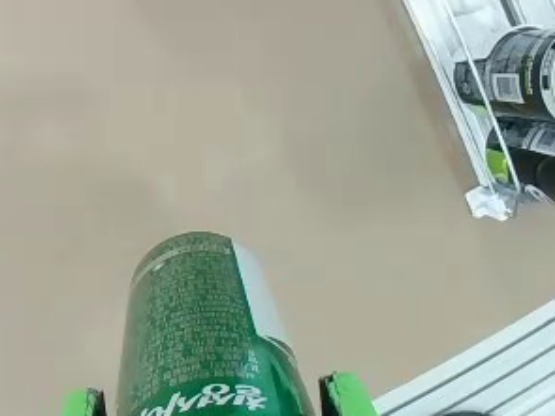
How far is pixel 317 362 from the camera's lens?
49.3 cm

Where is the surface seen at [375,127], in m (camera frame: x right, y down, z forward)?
(0.067, -0.055, 0.464)

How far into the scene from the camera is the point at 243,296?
0.593 feet

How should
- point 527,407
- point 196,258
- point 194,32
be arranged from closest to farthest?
point 196,258
point 194,32
point 527,407

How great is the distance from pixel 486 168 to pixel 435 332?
12.8 cm

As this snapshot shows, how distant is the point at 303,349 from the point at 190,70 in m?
0.213

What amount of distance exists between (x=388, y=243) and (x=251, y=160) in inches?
4.51

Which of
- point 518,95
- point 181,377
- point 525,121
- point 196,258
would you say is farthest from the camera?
point 525,121

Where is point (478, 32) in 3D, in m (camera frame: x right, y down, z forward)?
(0.140, -0.120, 0.450)

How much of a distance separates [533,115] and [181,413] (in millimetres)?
292

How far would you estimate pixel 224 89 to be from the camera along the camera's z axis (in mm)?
445

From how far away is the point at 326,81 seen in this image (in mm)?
453

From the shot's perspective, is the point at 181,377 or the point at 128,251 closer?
the point at 181,377

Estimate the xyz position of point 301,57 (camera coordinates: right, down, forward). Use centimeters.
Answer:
(1.7, -10.0, 44.8)

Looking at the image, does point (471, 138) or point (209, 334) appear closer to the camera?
point (209, 334)

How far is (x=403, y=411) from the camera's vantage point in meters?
0.675

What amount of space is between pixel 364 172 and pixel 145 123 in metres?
0.152

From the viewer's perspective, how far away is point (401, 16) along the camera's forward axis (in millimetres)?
450

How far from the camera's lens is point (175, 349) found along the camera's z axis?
0.510 ft

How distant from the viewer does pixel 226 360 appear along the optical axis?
0.482ft

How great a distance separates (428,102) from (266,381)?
358 millimetres

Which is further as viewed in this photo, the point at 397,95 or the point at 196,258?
the point at 397,95

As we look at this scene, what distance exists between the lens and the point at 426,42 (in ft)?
1.473
